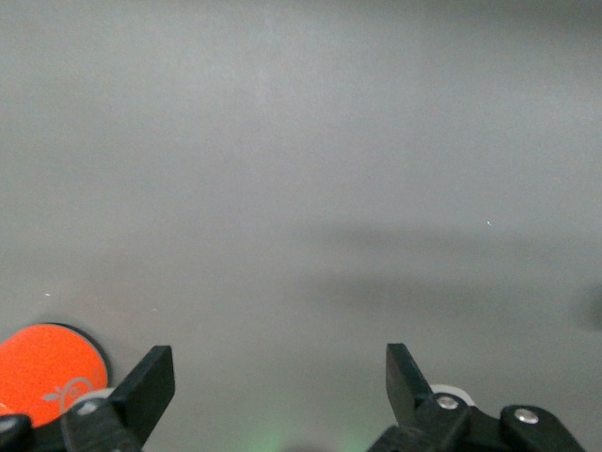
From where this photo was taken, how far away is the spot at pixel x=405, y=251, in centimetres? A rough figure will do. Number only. 56
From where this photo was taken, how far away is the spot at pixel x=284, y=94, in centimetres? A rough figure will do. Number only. 51
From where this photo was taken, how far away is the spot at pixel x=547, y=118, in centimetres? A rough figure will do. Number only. 50
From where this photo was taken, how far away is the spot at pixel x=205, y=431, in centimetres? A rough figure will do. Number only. 67
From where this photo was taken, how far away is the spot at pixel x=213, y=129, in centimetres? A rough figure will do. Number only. 53
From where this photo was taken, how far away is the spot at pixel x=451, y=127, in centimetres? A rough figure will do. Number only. 51
